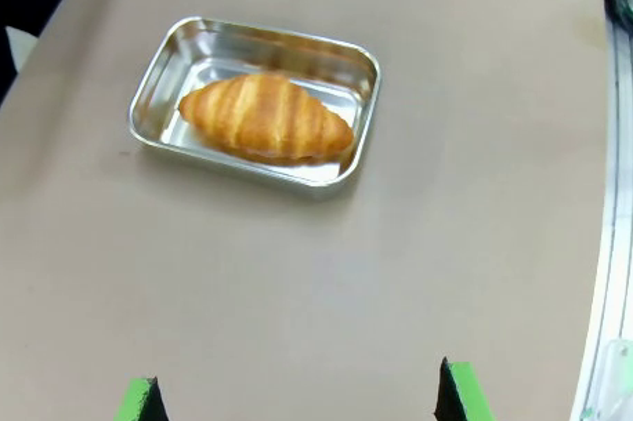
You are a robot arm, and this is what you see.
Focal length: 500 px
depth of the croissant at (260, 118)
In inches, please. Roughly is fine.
~15in
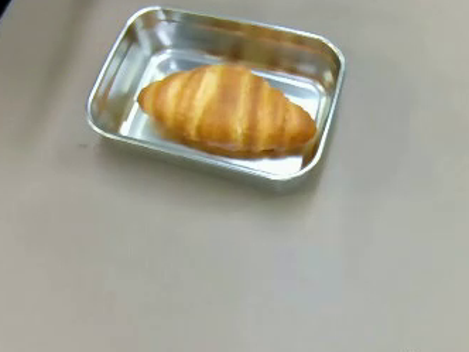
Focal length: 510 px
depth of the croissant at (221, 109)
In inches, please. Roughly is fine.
~15in
